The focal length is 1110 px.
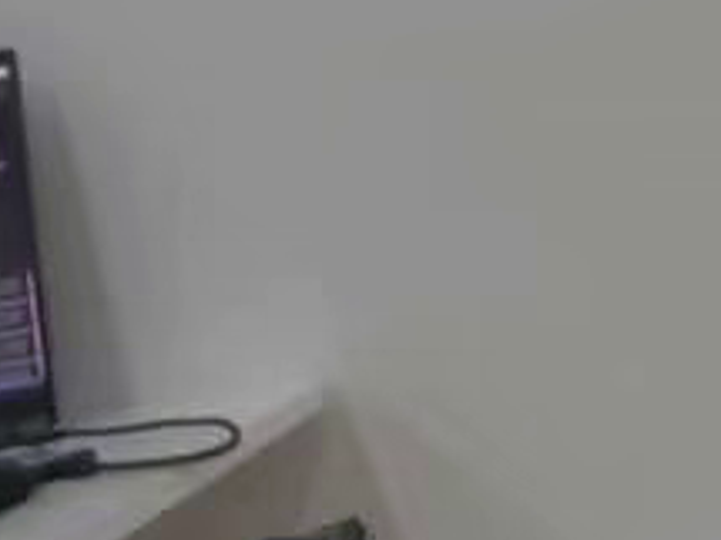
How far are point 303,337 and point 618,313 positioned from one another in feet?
0.700

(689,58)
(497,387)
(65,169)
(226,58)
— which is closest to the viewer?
(689,58)

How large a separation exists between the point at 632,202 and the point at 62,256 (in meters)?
0.406

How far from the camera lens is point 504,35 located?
0.675 meters

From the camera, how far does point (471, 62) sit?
0.686 meters

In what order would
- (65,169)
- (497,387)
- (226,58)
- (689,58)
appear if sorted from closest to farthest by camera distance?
(689,58) → (497,387) → (226,58) → (65,169)

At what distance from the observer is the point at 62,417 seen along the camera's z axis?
0.831m

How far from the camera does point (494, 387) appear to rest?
70.2cm

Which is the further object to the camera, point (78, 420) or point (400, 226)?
point (78, 420)

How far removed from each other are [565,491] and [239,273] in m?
0.261

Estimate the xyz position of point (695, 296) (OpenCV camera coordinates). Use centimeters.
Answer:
(20.3, 1.6, 64.5)

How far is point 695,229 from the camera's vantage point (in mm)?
641

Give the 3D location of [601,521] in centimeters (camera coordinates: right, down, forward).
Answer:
(15.4, 15.9, 68.3)

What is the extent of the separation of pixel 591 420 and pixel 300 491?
210 millimetres

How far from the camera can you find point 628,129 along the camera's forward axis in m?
0.651

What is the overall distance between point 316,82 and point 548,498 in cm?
30.6

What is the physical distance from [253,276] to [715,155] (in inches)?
12.45

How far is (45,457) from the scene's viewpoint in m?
0.627

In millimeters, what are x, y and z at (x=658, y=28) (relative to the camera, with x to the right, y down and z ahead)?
(178, -144, 637)

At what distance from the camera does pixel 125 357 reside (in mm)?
806

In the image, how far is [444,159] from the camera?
700 mm

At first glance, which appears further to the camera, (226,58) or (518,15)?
(226,58)

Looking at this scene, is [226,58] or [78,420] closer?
[226,58]
